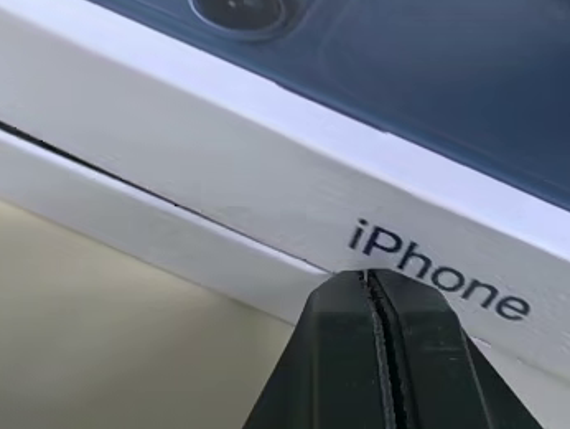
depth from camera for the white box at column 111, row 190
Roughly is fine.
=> 0.10 m.
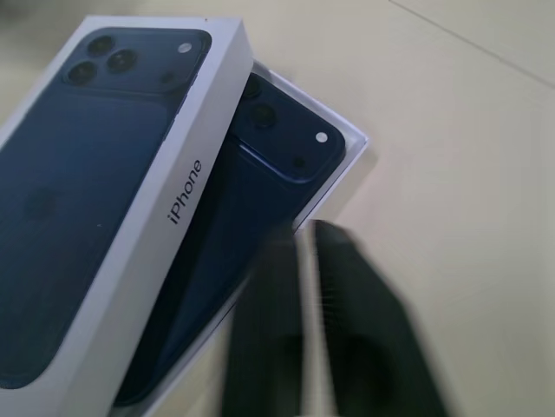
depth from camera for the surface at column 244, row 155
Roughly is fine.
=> 0.16 m.
